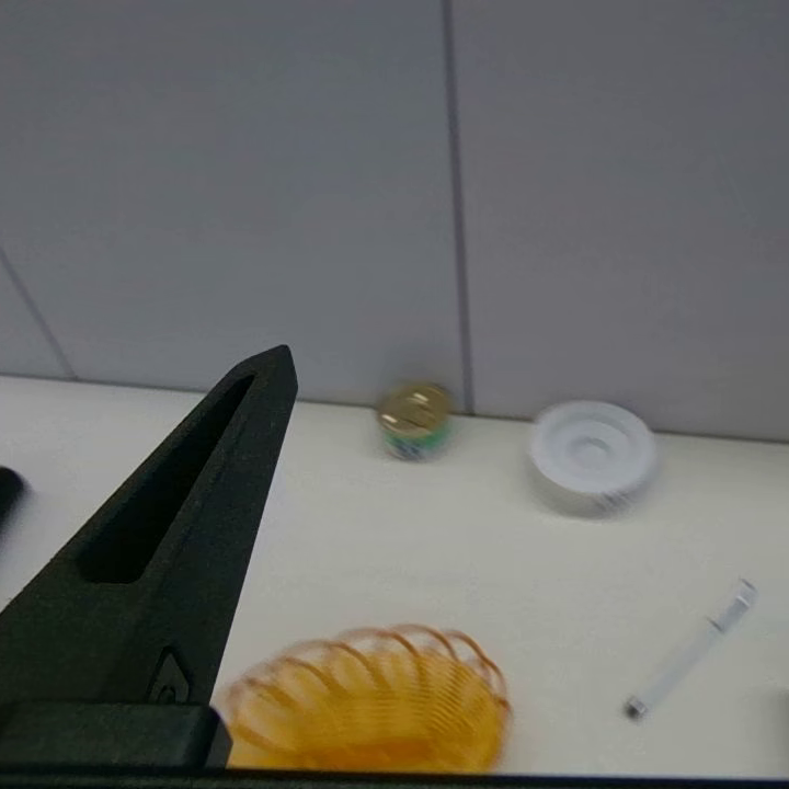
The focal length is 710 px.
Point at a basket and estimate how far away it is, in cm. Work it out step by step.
Location: (381, 699)
Opposite edges: (226, 696), (505, 699)
Size in pixels = √((505 − 226)² + (699 − 696)²) = 279 px
Physical size ≈ 17.5 cm
Distance from the camera = focal length × physical size ÷ size in pixels = 710 × 17.5 ÷ 279 = 44.5 cm
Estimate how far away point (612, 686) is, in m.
0.477
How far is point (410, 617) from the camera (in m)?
0.514
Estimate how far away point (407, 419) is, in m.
0.616
